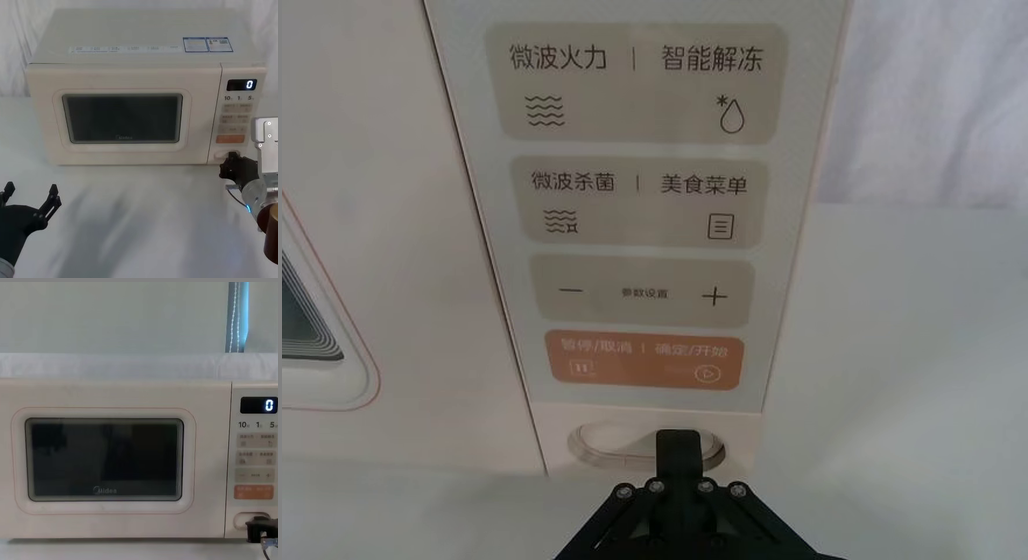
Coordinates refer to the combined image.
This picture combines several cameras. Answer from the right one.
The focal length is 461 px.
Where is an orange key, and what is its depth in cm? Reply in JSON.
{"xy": [644, 361], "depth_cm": 13.9}
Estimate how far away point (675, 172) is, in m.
0.10
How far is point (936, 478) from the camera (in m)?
0.20
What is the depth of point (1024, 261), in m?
0.34
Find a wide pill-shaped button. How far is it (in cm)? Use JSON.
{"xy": [603, 441], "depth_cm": 16.7}
